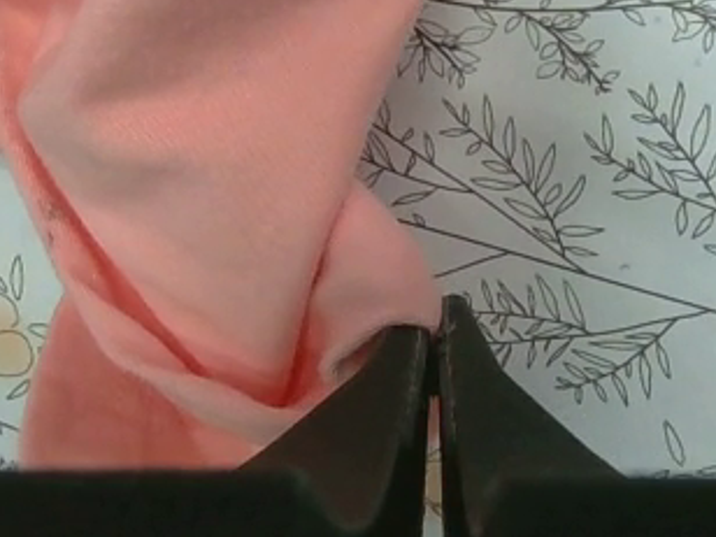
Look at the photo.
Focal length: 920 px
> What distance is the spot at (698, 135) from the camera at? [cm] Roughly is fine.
Approx. 16cm
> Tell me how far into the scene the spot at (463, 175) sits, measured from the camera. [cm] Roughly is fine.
Approx. 18cm
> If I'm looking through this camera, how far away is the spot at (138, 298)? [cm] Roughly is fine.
Approx. 16cm
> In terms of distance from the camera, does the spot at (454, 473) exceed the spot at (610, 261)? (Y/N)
N
